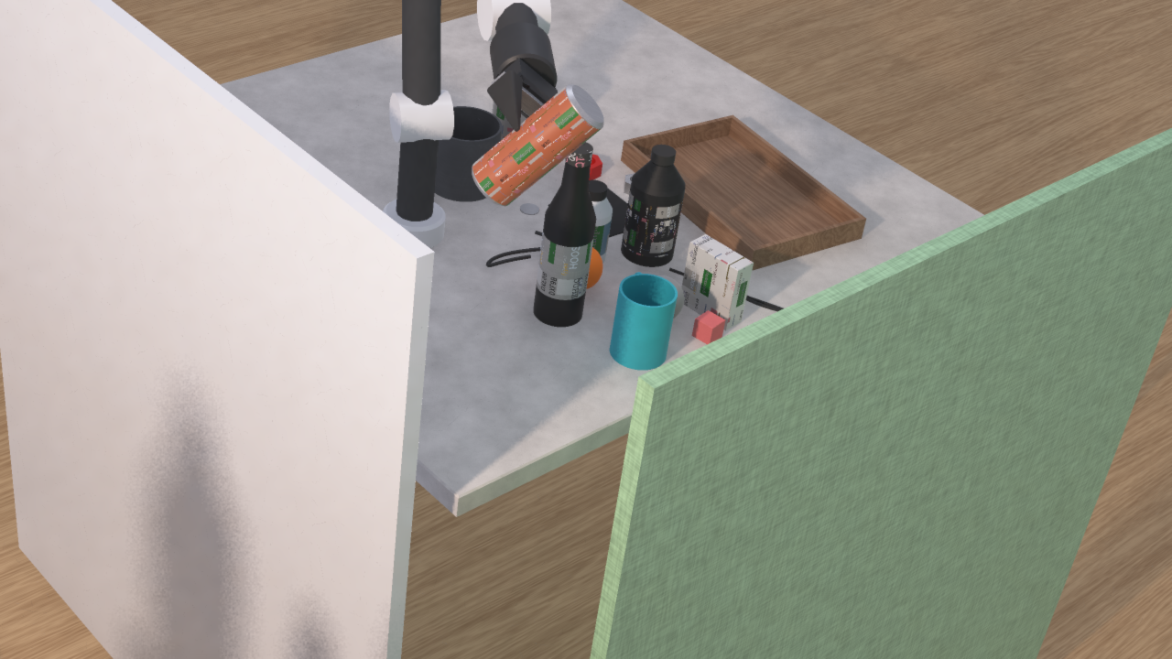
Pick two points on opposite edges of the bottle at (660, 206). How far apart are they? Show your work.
Actual span: about 6.6 cm
Edge pixels: (628, 200), (680, 210)
Span in the image = sqrt((680 - 628)^2 + (210 - 200)^2) = 53 px
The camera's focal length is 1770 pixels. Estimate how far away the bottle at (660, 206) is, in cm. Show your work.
Depth = focal length * actual span / span in the image = 1770 * 6.6 / 53 = 220.4 cm
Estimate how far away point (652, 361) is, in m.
2.059
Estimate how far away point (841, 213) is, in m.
2.368
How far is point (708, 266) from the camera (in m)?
2.127
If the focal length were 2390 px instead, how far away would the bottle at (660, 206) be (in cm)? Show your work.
Depth = focal length * actual span / span in the image = 2390 * 6.6 / 53 = 297.6 cm
